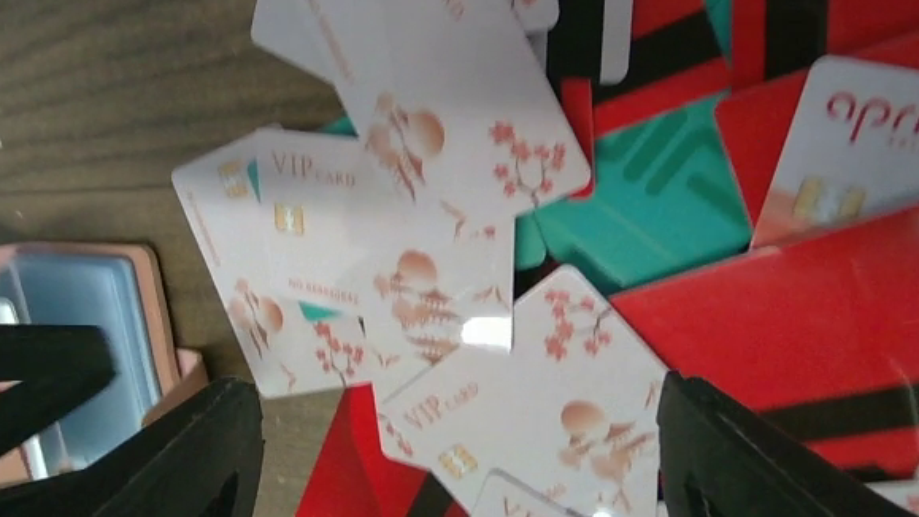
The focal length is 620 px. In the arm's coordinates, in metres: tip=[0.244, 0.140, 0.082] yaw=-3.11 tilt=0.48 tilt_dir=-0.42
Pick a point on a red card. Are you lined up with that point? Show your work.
Red card: pixel (827, 332)
Going straight down, the gripper lands at: (569, 278)
Error right in the picture ≈ 0.055 m
Error up in the picture ≈ -0.004 m
Picture right, in the arm's axes = (cos(yaw), sin(yaw)) = (cos(-3.11), sin(-3.11)) = (-1.000, -0.032)
Picture up, in the arm's axes = (-sin(yaw), cos(yaw)) = (0.032, -1.000)
Move = error right · picture right + error up · picture up = 0.055 · (-1.000, -0.032) + (-0.004) · (0.032, -1.000) = (-0.055, 0.002) m
Goal = tip + move = (0.244, 0.140) + (-0.055, 0.002) = (0.189, 0.142) m
Length of the move = √((-0.055)² + 0.002²) = 0.055 m
Lined up (within 0.02 m)? 0.055 ≥ 0.02, so no
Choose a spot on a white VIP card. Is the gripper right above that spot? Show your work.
White VIP card: pixel (873, 146)
Going straight down, the gripper lands at: (569, 278)
Error right in the picture ≈ 0.058 m
Error up in the picture ≈ 0.036 m
Picture right, in the arm's axes = (cos(yaw), sin(yaw)) = (cos(-3.11), sin(-3.11)) = (-1.000, -0.032)
Picture up, in the arm's axes = (-sin(yaw), cos(yaw)) = (0.032, -1.000)
Move = error right · picture right + error up · picture up = 0.058 · (-1.000, -0.032) + 0.036 · (0.032, -1.000) = (-0.057, -0.038) m
Goal = tip + move = (0.244, 0.140) + (-0.057, -0.038) = (0.187, 0.102) m
Length of the move = √((-0.057)² + (-0.038)²) = 0.069 m
Lined up (within 0.02 m)? 0.069 ≥ 0.02, so no
